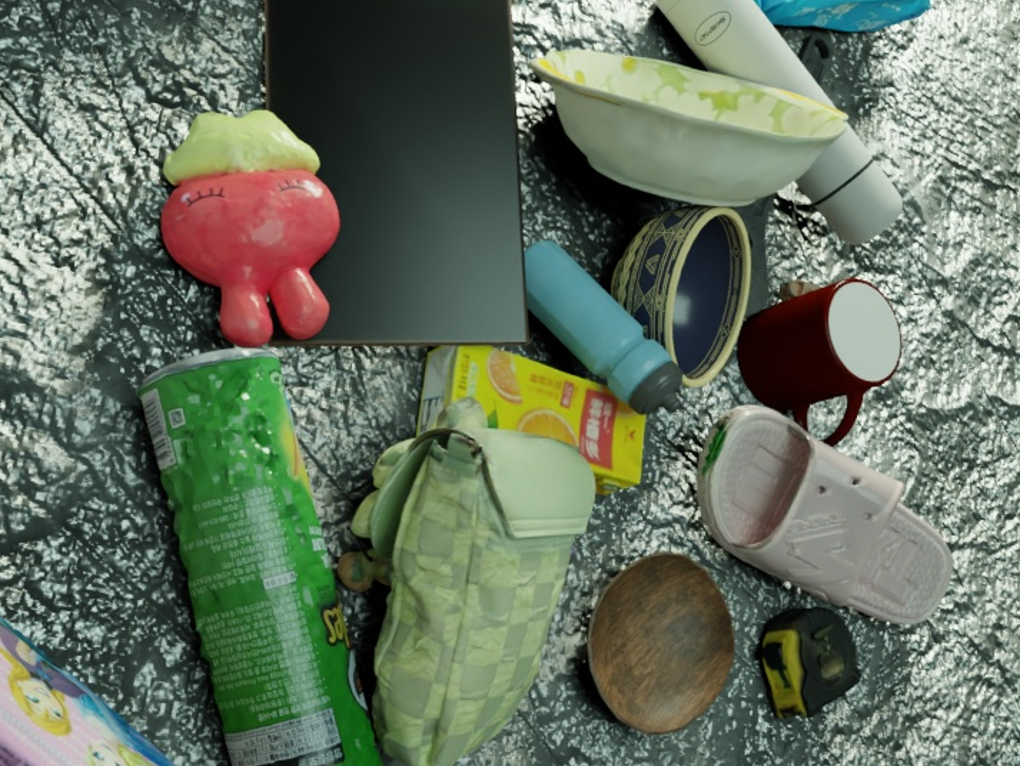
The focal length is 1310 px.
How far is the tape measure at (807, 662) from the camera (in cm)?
85.9
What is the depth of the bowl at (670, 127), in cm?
81.7
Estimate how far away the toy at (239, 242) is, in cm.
68.3
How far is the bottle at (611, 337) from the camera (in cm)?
77.5
